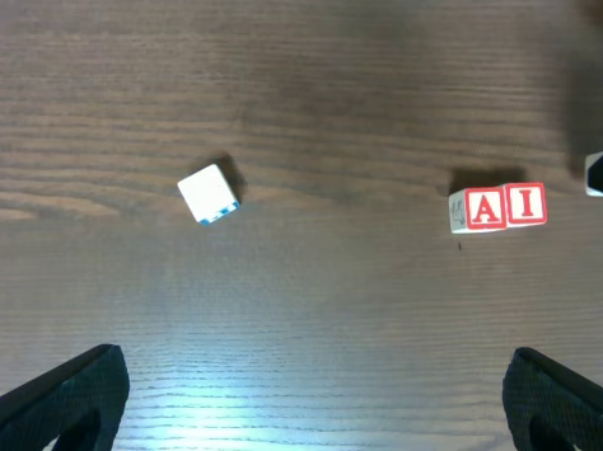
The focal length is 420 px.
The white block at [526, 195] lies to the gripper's right.
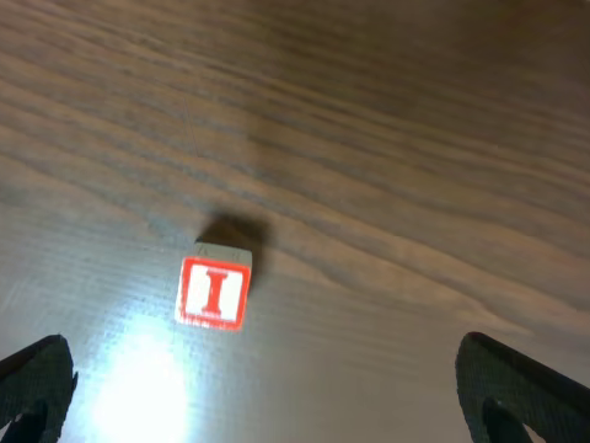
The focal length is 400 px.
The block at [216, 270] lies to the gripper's left.
